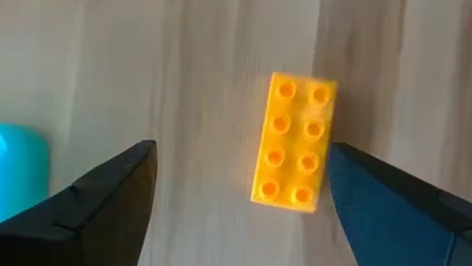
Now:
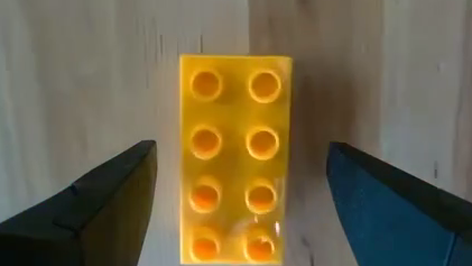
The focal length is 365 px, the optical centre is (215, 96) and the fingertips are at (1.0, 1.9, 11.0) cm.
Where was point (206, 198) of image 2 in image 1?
[275, 158]
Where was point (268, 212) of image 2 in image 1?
[311, 171]
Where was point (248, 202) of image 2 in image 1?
[300, 164]
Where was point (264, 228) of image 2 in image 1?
[307, 182]
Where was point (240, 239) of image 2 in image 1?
[291, 187]
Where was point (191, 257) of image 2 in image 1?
[259, 195]
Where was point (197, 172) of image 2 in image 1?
[275, 138]
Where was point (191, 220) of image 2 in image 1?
[263, 170]
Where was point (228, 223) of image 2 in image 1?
[287, 174]
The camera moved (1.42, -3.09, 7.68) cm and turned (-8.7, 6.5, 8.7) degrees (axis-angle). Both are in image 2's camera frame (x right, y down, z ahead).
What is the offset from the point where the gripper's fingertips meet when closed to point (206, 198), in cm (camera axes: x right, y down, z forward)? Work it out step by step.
Match in image 1: (275, 158)
Lens distortion: small
With the camera's turn undone = (275, 158) rotated by (8.7, -6.5, -8.7) degrees = (237, 95)
Parallax in y = 95 - 198 = -103 px
Pixels from centre = 95 - 96 = -1 px
Depth = (focal length * move down - pixels from centre * move ahead) / parallax = (365 * (-3.09) - (-1) * 7.68) / (-103) = (-1127.85 - (-7.68)) / (-103) = -1120.17 / (-103) = 10.9 cm
Right of the camera = (x - centre x) * depth / focal length = (206 - 215) * 10.9 / 365 = -0.3 cm
Down from the camera = (y - centre y) * depth / focal length = (198 - 96) * 10.9 / 365 = 3.0 cm
From the fingertips = (right, down, depth) - fingertips = (-0.3, 3.0, 10.9) - (1.0, 1.9, 11.0) = (-1.3, 1.1, -0.1) cm
Between the fingers? maybe
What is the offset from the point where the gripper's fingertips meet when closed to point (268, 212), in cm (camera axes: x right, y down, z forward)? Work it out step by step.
Match in image 1: (311, 171)
Lens distortion: small
With the camera's turn undone = (311, 171) rotated by (8.7, -6.5, -8.7) degrees = (272, 102)
Parallax in y = 102 - 212 = -110 px
Pixels from centre = 102 - 96 = 6 px
Depth = (focal length * move down - pixels from centre * move ahead) / parallax = (365 * (-3.09) - 6 * 7.68) / (-110) = (-1127.85 - 46.08) / (-110) = -1173.93 / (-110) = 10.7 cm
Right of the camera = (x - centre x) * depth / focal length = (268 - 215) * 10.7 / 365 = 1.6 cm
Down from the camera = (y - centre y) * depth / focal length = (212 - 96) * 10.7 / 365 = 3.4 cm
From the fingertips = (right, down, depth) - fingertips = (1.6, 3.4, 10.7) - (1.0, 1.9, 11.0) = (0.6, 1.5, -0.3) cm
Between the fingers? maybe
